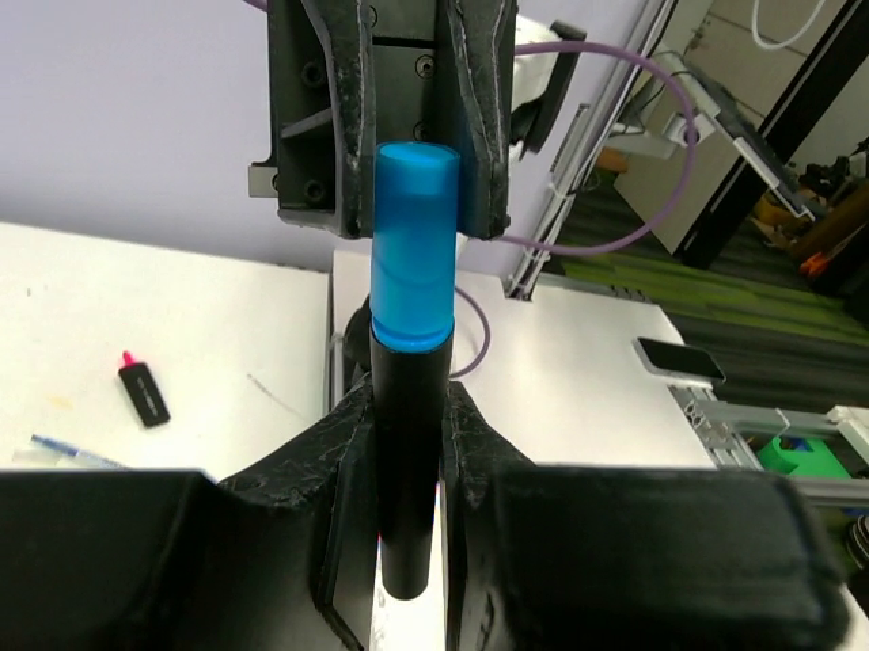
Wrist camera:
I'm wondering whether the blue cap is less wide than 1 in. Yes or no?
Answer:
Yes
